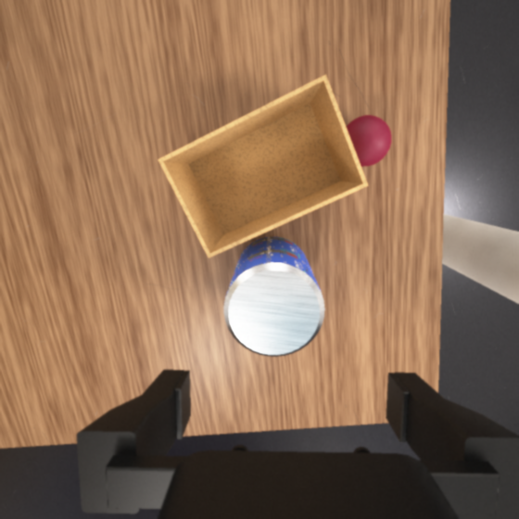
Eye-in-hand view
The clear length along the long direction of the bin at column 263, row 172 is 126 mm.
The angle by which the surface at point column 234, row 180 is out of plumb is 90 deg.
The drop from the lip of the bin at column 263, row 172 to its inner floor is 80 mm.
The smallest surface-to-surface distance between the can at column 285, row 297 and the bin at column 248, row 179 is 16 mm.
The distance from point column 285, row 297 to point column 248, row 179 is 138 mm.
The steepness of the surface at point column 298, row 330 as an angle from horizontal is 0 deg.
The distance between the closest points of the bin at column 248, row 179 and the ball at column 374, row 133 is 5 mm.
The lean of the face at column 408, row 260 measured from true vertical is 90 deg.
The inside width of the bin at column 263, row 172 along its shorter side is 76 mm.
